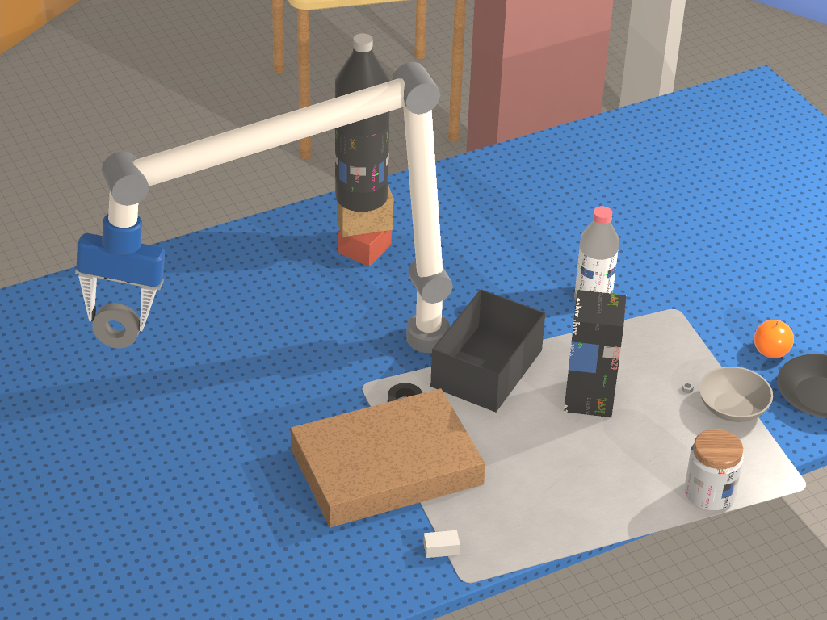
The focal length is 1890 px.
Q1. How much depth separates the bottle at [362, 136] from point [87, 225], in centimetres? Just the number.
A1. 144

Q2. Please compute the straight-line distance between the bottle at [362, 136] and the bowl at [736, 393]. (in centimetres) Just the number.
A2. 72

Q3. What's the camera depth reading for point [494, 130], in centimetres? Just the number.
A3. 417

